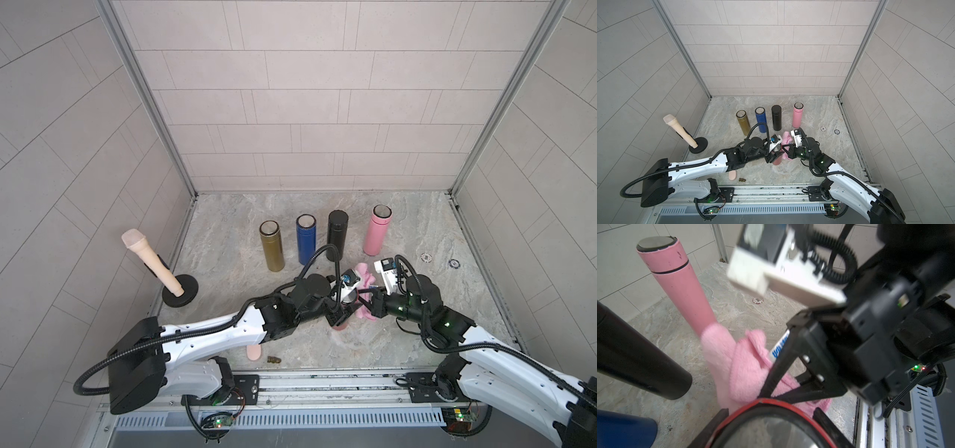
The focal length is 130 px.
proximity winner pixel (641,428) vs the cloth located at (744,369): the cloth located at (744,369)
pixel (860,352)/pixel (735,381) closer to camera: pixel (860,352)
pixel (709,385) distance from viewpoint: 0.29 metres
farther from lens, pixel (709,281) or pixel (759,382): pixel (709,281)
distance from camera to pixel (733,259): 0.09 metres
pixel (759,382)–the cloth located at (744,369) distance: 0.02 metres
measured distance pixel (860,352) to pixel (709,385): 0.30 metres
